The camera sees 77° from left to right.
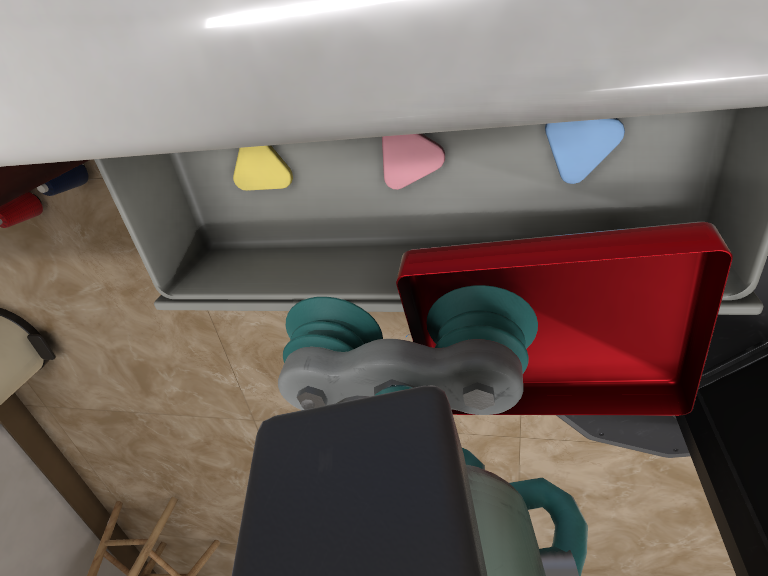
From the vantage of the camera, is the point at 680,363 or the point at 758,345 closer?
the point at 680,363

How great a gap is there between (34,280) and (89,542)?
128.0cm

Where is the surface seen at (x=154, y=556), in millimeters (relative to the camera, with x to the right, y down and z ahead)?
(-847, 991, 1779)

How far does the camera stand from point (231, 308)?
0.25m

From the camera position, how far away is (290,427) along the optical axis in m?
0.08

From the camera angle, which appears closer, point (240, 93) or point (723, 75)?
point (723, 75)

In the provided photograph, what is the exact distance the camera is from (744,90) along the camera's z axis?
0.12 m

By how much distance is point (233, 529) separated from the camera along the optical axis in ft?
6.37

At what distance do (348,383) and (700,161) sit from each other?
193mm

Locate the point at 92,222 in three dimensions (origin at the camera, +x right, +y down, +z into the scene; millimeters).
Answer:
(-708, -159, 1170)

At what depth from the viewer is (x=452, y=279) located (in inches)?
5.33

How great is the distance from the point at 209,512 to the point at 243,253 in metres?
1.95

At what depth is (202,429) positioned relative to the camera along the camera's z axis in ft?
5.19

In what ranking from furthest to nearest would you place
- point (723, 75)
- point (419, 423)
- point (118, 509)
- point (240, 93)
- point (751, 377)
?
point (118, 509) > point (751, 377) > point (240, 93) > point (723, 75) > point (419, 423)

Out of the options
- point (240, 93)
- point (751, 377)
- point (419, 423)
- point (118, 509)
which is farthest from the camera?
point (118, 509)

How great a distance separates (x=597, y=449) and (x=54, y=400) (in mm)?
1738

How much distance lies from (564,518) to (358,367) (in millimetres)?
60

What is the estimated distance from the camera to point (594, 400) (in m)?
0.15

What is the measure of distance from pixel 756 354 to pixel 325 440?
86.8 centimetres

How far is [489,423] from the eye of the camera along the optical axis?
1.31m

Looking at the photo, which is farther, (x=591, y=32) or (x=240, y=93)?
(x=240, y=93)

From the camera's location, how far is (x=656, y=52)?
11.5 cm

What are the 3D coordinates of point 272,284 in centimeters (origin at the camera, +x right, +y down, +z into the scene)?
(-5.8, -0.2, 25.2)
